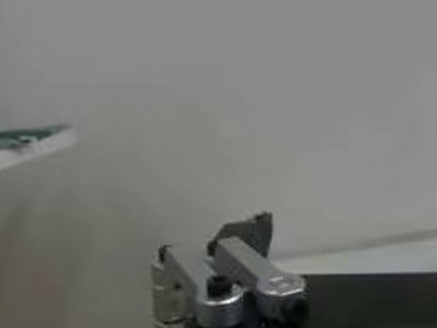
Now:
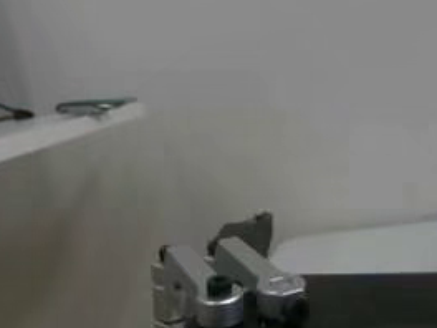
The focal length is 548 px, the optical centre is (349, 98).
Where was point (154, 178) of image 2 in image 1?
[87, 208]
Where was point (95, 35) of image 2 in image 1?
[24, 60]
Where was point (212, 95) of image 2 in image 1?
[148, 122]
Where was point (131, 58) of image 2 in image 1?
[63, 84]
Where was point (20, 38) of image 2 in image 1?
out of view
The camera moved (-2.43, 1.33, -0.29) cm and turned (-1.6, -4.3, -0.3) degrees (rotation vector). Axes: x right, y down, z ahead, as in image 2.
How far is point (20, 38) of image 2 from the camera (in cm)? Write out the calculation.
Match in image 1: out of view, so can't triangulate
Depth: about 72.7 cm
